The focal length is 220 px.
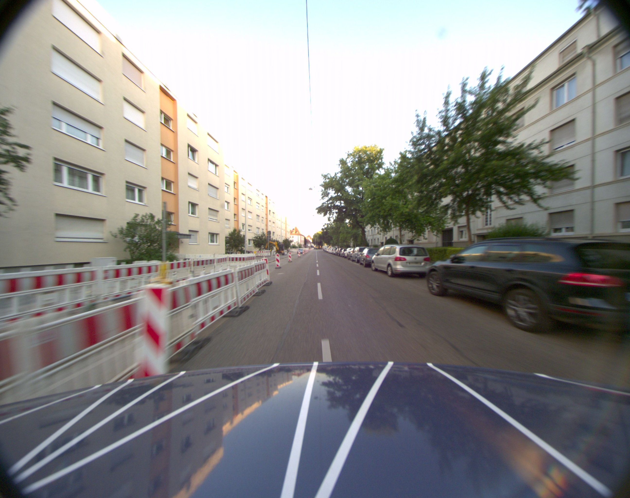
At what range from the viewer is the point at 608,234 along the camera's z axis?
12.9 metres

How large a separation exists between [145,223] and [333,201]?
30.7m

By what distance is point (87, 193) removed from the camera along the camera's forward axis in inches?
486

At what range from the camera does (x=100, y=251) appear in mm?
13083

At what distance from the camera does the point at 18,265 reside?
9651mm

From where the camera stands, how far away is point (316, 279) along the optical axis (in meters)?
11.7

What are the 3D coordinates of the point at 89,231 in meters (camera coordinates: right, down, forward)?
(-12.96, -1.15, 12.62)

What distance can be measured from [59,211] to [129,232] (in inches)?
115

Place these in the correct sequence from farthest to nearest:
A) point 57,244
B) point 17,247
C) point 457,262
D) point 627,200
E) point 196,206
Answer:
point 196,206, point 627,200, point 57,244, point 17,247, point 457,262

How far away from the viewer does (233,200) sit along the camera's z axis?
3640 centimetres

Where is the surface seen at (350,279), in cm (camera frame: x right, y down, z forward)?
(177, 142, 1140)

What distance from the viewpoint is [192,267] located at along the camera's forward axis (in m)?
9.98

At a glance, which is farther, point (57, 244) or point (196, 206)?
point (196, 206)

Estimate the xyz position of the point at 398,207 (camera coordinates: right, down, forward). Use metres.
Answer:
(7.76, -4.15, 20.80)

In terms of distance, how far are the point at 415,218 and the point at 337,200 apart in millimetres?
19503

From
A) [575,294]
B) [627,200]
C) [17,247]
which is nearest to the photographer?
[575,294]

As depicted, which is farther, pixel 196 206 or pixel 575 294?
pixel 196 206

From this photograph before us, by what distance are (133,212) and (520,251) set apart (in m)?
20.1

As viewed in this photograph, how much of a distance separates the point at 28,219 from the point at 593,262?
18.5 m

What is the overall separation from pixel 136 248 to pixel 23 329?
11.2m

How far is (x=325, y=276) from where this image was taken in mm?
12680

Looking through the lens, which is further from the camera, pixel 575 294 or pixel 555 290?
pixel 555 290

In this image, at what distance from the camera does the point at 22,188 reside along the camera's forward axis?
973cm
